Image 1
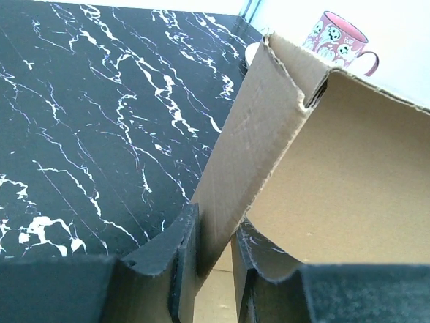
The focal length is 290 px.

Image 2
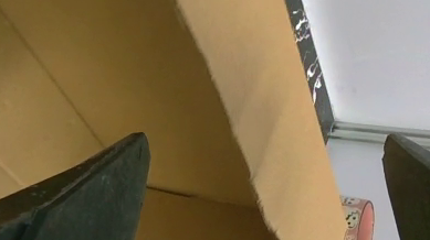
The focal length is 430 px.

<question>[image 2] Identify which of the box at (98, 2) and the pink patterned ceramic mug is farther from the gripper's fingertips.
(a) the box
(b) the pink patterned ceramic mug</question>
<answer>(b)</answer>
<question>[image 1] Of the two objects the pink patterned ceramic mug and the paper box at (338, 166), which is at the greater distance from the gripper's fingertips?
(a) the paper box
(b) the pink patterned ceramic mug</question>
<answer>(b)</answer>
